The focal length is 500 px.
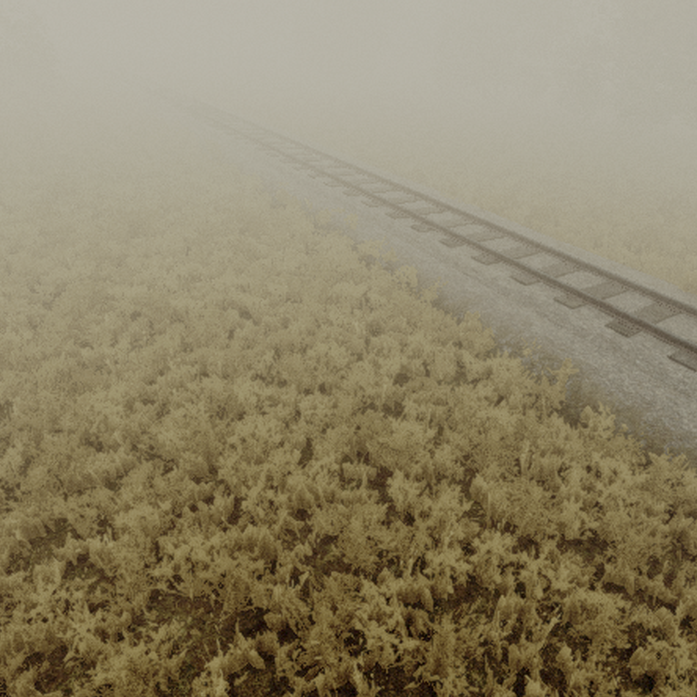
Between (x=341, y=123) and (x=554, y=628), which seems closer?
(x=554, y=628)

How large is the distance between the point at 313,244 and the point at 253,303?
400cm

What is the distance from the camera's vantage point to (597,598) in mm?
4997

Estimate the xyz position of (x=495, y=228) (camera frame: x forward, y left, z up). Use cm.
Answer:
(1348, -411, 337)

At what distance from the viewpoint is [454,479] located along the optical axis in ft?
22.5

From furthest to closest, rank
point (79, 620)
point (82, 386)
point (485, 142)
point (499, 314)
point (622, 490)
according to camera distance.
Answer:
point (485, 142), point (499, 314), point (82, 386), point (622, 490), point (79, 620)

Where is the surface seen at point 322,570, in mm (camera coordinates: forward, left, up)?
(5724, 255, -2385)

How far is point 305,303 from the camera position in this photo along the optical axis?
32.2ft

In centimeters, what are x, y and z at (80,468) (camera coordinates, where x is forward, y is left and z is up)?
(647, 319, -141)

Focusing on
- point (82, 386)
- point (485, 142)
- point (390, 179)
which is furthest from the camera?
point (485, 142)

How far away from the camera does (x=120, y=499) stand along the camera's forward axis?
20.0 feet

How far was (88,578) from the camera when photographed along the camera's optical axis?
5627 mm

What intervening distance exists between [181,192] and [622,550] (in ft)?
49.7

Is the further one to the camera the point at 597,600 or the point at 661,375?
the point at 661,375

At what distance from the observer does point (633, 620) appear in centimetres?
506

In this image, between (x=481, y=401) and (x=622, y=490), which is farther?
(x=481, y=401)

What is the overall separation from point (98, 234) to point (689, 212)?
20.4 meters

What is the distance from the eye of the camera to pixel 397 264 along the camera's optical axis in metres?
11.9

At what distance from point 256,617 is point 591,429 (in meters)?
5.25

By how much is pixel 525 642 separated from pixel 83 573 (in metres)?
4.51

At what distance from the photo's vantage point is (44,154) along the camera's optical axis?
19.2 metres

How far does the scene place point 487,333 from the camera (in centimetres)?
899
